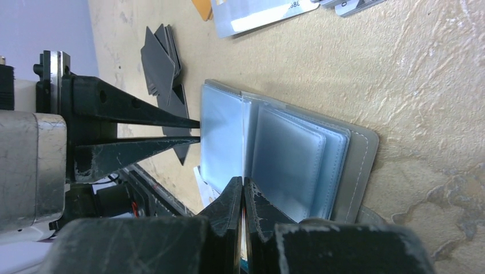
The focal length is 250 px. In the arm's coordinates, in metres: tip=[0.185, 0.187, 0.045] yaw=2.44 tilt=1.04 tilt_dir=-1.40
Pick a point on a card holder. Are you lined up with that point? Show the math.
Card holder: at (290, 140)
Spot straight below the gripper: (278, 173)
Error right in the picture ≈ 0.009 m
Error up in the picture ≈ 0.025 m
Picture right, in the arm's axes = (cos(yaw), sin(yaw)) = (cos(2.44), sin(2.44)) = (-0.764, 0.645)
Picture up, in the arm's axes = (-sin(yaw), cos(yaw)) = (-0.645, -0.764)
Move = error right · picture right + error up · picture up = 0.009 · (-0.764, 0.645) + 0.025 · (-0.645, -0.764) = (-0.023, -0.013) m
Target = tip + move = (0.185, 0.187) + (-0.023, -0.013) = (0.162, 0.174) m
Distance to move = √((-0.023)² + (-0.013)²) = 0.026 m
Lined up (within 0.02 m)? 0.026 ≥ 0.02, so no
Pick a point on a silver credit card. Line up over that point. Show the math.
Silver credit card: at (241, 15)
Spot straight below the gripper: (278, 173)
Error right in the picture ≈ -0.036 m
Error up in the picture ≈ 0.104 m
Picture right, in the arm's axes = (cos(yaw), sin(yaw)) = (cos(2.44), sin(2.44)) = (-0.764, 0.645)
Picture up, in the arm's axes = (-sin(yaw), cos(yaw)) = (-0.645, -0.764)
Move = error right · picture right + error up · picture up = -0.036 · (-0.764, 0.645) + 0.104 · (-0.645, -0.764) = (-0.040, -0.103) m
Target = tip + move = (0.185, 0.187) + (-0.040, -0.103) = (0.145, 0.084) m
Distance to move = √((-0.040)² + (-0.103)²) = 0.110 m
Lined up already (within 0.02 m)? 0.110 ≥ 0.02, so no
